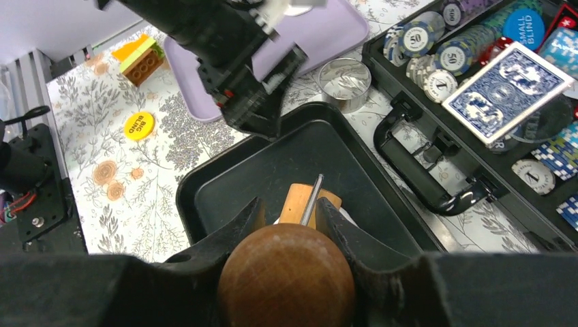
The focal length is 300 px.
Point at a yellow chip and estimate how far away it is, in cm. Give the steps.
Pixel: (139, 125)
Endpoints: (125, 135), (152, 117)
Span in pixels = sqrt((152 - 125)^2 + (135 - 117)^2) = 32 px
Actual span: about 5.0 cm
Depth = focal length * actual span / span in pixels = 300 * 5.0 / 32 = 46.9 cm
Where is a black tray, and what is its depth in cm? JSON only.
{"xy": [320, 146], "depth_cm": 39.5}
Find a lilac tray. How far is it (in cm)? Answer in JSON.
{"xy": [328, 30], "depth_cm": 47.4}
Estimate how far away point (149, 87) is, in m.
0.50
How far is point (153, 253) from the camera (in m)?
0.38
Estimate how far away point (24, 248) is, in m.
0.41
